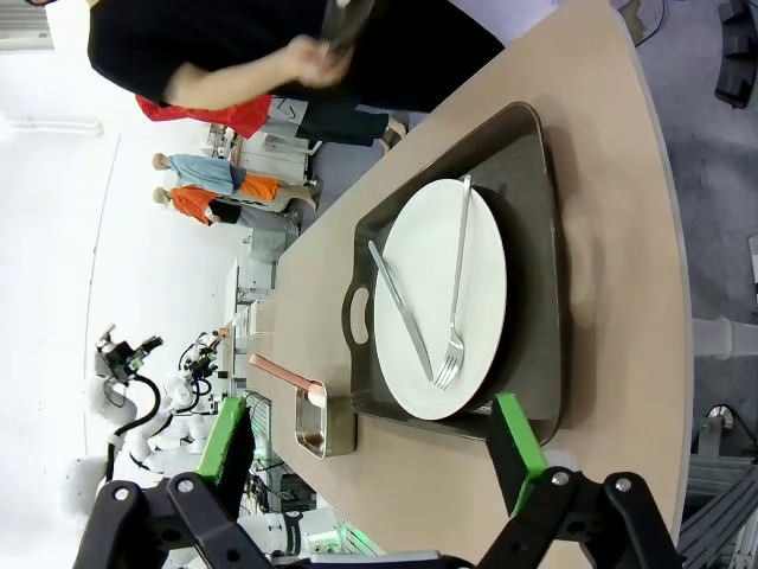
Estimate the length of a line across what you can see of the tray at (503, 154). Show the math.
Real span ~ 29.6 cm
Edges: (455, 145), (455, 434)
Apparent span = 434 - 145 = 289 px
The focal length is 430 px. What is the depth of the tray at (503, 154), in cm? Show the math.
Distance = focal length * real span / apparent span = 430 * 29.6 / 289 = 44.0 cm
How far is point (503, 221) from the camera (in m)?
0.397
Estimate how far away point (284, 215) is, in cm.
462.2
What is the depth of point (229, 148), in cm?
414.9
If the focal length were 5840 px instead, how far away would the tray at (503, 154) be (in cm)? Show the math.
Distance = focal length * real span / apparent span = 5840 * 29.6 / 289 = 598.1 cm
